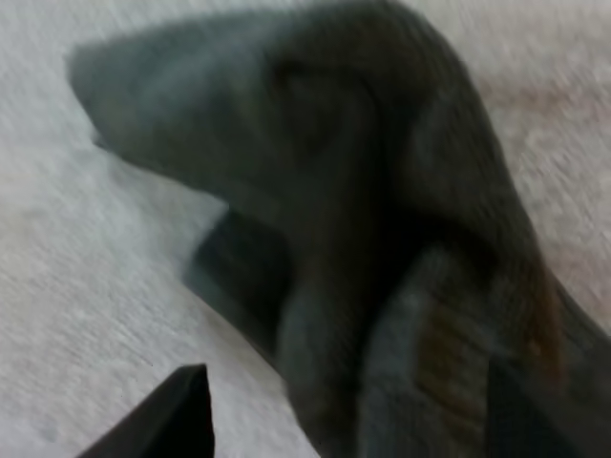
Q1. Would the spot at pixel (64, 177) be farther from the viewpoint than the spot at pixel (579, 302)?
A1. yes

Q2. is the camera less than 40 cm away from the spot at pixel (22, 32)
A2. yes

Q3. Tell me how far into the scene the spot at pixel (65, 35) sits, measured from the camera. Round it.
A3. The camera sees the spot at pixel (65, 35) at a depth of 26 cm.

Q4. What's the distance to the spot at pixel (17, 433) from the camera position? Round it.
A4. The picture puts the spot at pixel (17, 433) at a depth of 26 cm.

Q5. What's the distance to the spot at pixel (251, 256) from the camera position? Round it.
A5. The spot at pixel (251, 256) sits 28 cm from the camera.

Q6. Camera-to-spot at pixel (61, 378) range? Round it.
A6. Looking through the camera, the spot at pixel (61, 378) is about 25 cm away.

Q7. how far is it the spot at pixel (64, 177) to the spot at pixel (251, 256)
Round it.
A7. The real-world distance between the spot at pixel (64, 177) and the spot at pixel (251, 256) is approximately 9 cm.

